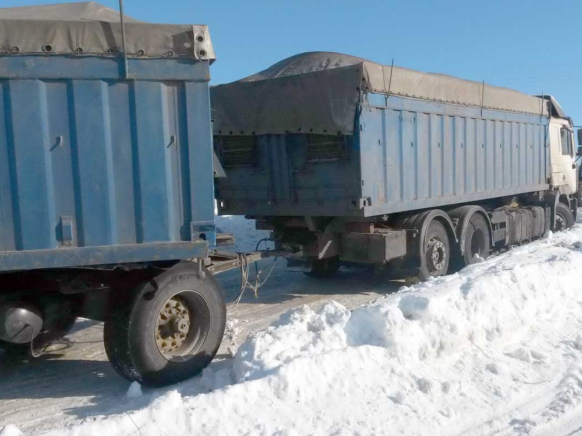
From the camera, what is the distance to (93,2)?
5.12 m

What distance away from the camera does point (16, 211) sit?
169 inches

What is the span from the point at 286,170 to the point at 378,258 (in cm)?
185

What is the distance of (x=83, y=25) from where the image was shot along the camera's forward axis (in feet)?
14.5

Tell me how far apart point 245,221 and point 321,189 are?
866cm

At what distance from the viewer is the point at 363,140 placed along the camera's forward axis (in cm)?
748

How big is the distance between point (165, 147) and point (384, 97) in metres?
4.17

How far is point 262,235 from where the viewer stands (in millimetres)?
15316

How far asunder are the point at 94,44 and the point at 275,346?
286 centimetres

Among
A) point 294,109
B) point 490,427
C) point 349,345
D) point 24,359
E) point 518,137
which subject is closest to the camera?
point 490,427

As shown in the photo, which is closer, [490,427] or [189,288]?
[490,427]

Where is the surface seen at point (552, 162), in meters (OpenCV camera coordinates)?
(6.57, -1.39, 14.09)

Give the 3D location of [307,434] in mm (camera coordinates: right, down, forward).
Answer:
(108, 1435, 3718)

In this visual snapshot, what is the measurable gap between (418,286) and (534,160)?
778 centimetres

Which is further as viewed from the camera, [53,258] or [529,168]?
[529,168]

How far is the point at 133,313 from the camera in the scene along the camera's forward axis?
467 centimetres

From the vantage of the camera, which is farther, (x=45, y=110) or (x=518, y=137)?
(x=518, y=137)

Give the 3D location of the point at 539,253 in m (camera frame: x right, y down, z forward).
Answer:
(3.77, 0.54, 8.52)

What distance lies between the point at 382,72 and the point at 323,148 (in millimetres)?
1335

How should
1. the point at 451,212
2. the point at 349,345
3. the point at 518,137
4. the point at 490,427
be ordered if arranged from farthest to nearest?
the point at 518,137
the point at 451,212
the point at 349,345
the point at 490,427

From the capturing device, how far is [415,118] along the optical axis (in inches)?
344

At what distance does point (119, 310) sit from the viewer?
4.78 meters

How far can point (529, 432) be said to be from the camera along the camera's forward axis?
3897 millimetres
